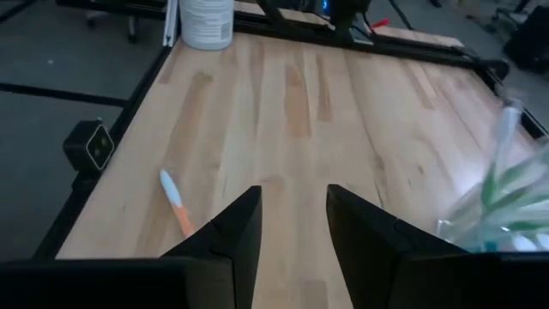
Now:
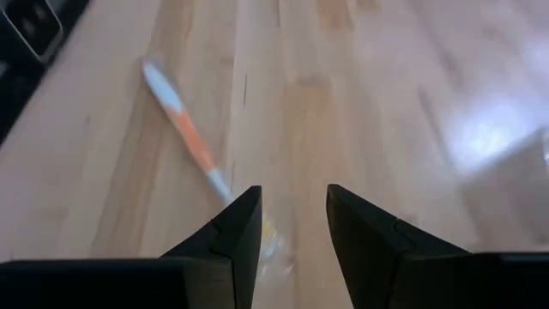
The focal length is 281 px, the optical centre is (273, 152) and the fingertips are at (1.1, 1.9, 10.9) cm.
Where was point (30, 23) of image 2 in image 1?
[98, 149]
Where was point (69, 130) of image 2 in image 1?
[112, 215]
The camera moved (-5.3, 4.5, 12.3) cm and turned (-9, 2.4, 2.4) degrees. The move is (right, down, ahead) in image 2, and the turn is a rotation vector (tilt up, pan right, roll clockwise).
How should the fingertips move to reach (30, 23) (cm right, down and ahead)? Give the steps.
Match in image 1: (98, 149)
Lens distortion: small
Corrected for the turn = (98, 149) rotated by (9, -2.4, -2.4) degrees = (78, 112)
Parallax in y = 112 - 23 = 89 px
Pixels from centre = 112 - 152 = -40 px
Depth = (focal length * move down - pixels from centre * move ahead) / parallax = (281 * 4.5 - (-40) * 12.3) / 89 = (1264.5 - (-492)) / 89 = 1756.5 / 89 = 19.7 cm
Right of the camera: about -17.3 cm
Down from the camera: about -9.2 cm
From the fingertips = (right, down, depth) - fingertips = (-17.3, -9.2, 19.7) - (1.1, 1.9, 10.9) = (-18.4, -11.1, 8.8) cm
If I closed now, would that point be between the fingertips? no
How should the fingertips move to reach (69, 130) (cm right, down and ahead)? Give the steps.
Match in image 1: (112, 215)
Lens distortion: small
Corrected for the turn = (112, 215) rotated by (9, -2.4, -2.4) degrees = (102, 178)
Parallax in y = 178 - 130 = 48 px
Pixels from centre = 178 - 152 = 26 px
Depth = (focal length * move down - pixels from centre * move ahead) / parallax = (281 * 4.5 - 26 * 12.3) / 48 = (1264.5 - 319.8) / 48 = 944.7 / 48 = 19.7 cm
Right of the camera: about -14.5 cm
Down from the camera: about -1.5 cm
From the fingertips = (right, down, depth) - fingertips = (-14.5, -1.5, 19.7) - (1.1, 1.9, 10.9) = (-15.6, -3.4, 8.8) cm
If I closed now, would that point be between the fingertips? no
